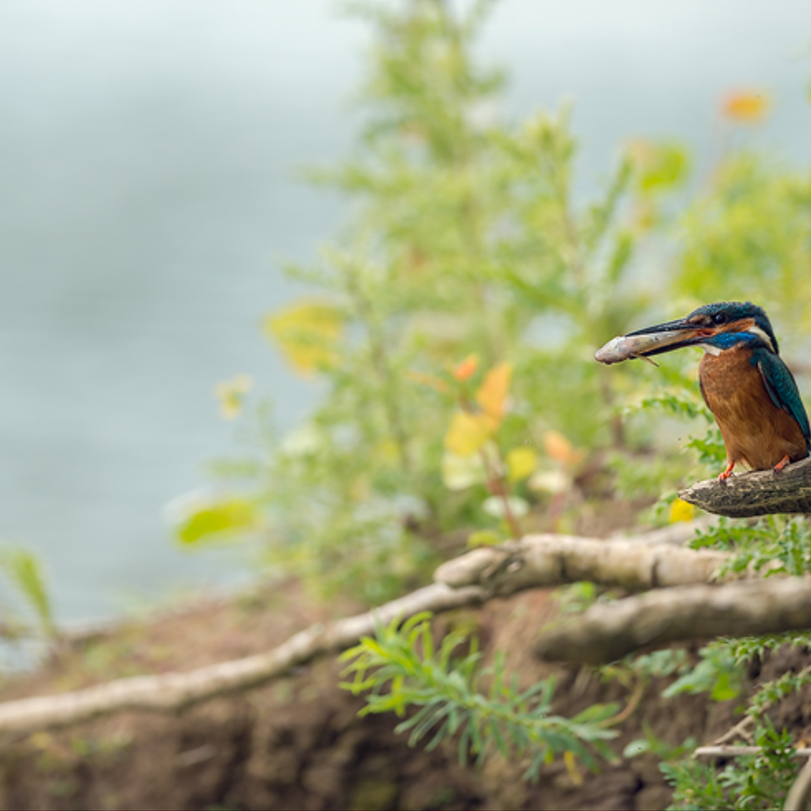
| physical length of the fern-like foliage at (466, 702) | 16.2 cm. |
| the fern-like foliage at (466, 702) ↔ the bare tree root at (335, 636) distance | 13.6 cm. |
